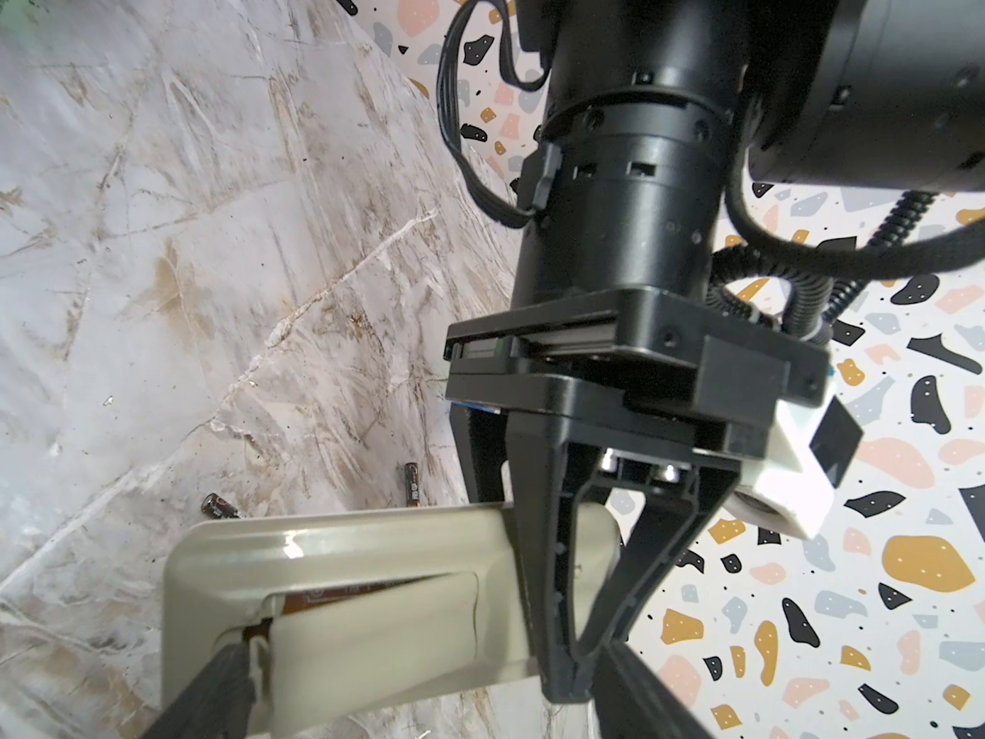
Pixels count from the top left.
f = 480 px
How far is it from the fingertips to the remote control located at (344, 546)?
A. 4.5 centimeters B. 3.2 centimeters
B. 3.2 centimeters
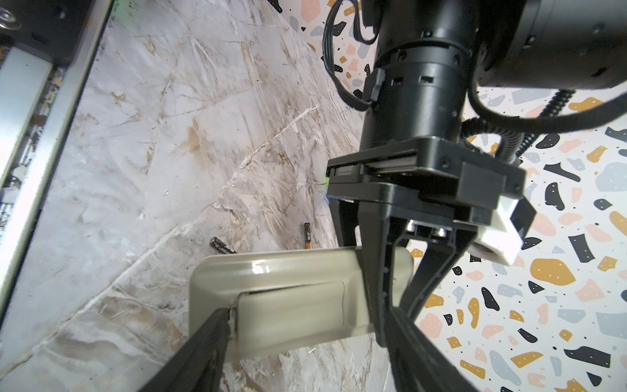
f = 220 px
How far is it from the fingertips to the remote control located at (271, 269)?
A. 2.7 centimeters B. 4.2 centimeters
A. 2.7 centimeters
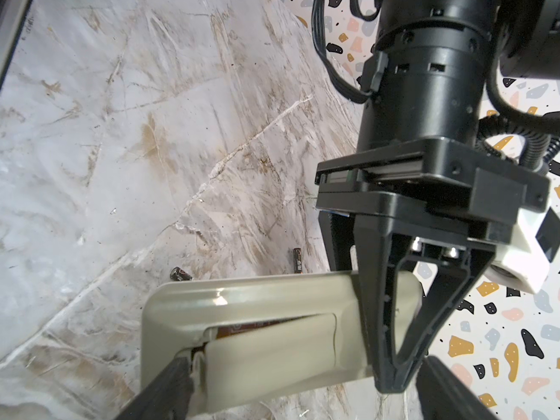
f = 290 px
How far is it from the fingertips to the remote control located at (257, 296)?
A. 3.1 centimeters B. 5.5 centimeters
A. 3.1 centimeters
